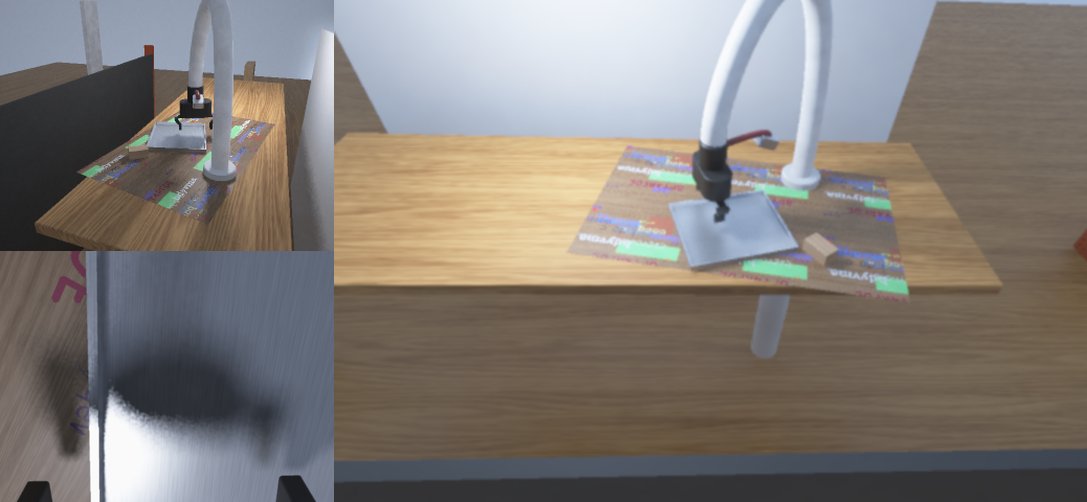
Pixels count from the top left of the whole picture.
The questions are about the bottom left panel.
How far away does the tray at (x=226, y=374) sit from the point where this was shot? Round it. Write numbers in words.
Answer: sixteen centimetres
distance from camera to point (x=289, y=391)? Round it. Write numbers in words.
Answer: sixteen centimetres
Distance of point (x=291, y=290) from the lens? Round it. Write numbers in words.
Answer: fourteen centimetres
From this vantage point, how far off is point (x=314, y=467)? Round it. Write numbers in words.
Answer: seventeen centimetres
Is it the case that point (x=67, y=469) is closer to the camera than point (x=307, y=262)?
Answer: no
the depth at point (x=162, y=415)? Round it. Write numbers in words.
Answer: sixteen centimetres
How far into the scene is point (x=271, y=435), counting from the camera? Round it. Write numbers in words.
Answer: seventeen centimetres
Compute the norm of the vector from the tray at (x=226, y=374) to point (x=271, y=435). Round it. Write numbers in words.
Answer: four centimetres
